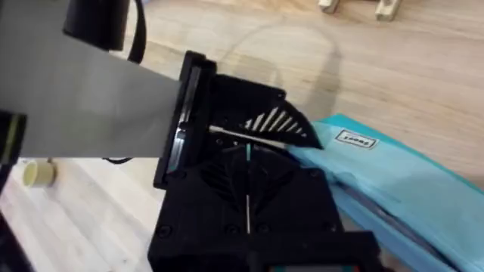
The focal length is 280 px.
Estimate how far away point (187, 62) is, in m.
0.190
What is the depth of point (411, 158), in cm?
22.4
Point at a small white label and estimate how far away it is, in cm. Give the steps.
Position in the image: (346, 137)
Edge pixels: (338, 134), (374, 145)
Size in pixels = √((374 − 338)² + (145 − 134)²) = 38 px
Actual size ≈ 3.2 cm
Depth = focal length × actual size / size in pixels = 280 × 3.2 / 38 = 23.6 cm
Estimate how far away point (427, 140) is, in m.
0.259
